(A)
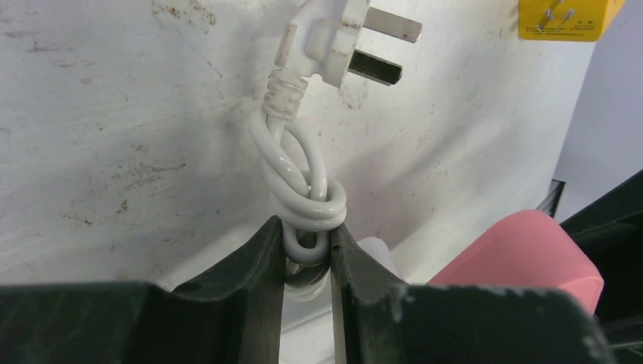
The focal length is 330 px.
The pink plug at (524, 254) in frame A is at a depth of 121 millimeters.
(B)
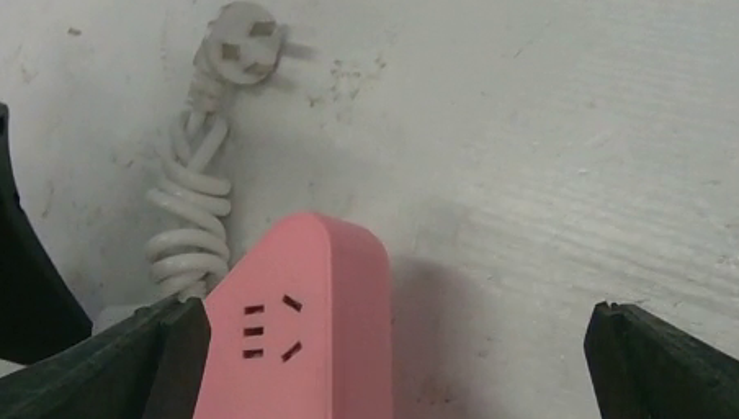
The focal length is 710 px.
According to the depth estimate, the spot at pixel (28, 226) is 285 millimeters from the camera.
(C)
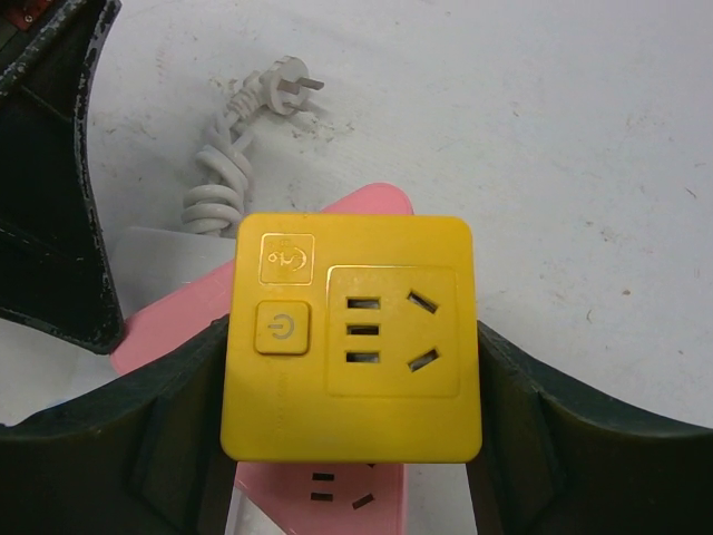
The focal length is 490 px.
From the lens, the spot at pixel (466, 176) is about 296 millimeters away.
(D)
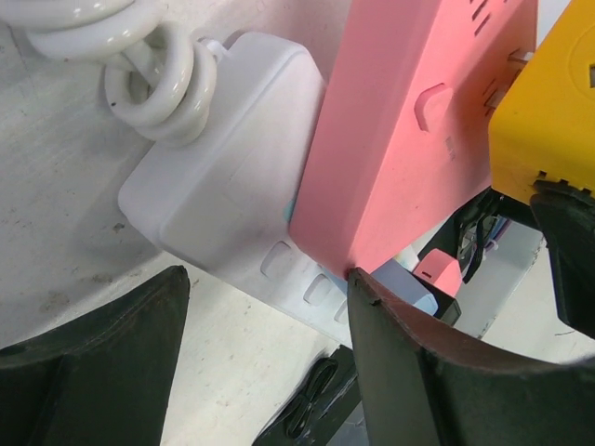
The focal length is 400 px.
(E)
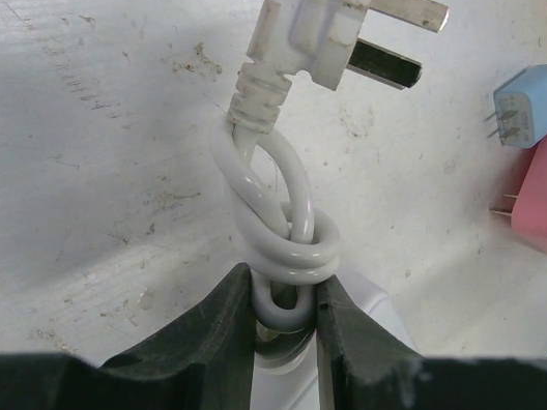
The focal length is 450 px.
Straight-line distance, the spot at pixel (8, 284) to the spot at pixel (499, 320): 359 millimeters.
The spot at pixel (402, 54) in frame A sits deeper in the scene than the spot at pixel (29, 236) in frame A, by 91 millimeters.
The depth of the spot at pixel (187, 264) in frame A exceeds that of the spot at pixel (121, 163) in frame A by 32 millimeters.
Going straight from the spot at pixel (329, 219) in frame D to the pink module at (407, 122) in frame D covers 40 millimeters.
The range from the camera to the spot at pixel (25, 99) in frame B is 411 millimeters.
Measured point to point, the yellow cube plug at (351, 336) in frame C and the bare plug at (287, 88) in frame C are 237 millimeters apart.
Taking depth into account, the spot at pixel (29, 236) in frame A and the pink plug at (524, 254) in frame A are 170 millimeters apart.
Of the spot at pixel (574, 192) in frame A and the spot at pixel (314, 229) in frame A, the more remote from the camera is the spot at pixel (574, 192) in frame A.
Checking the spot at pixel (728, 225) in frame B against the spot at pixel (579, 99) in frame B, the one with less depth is the spot at pixel (728, 225) in frame B.
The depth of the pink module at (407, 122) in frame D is 122 millimeters.
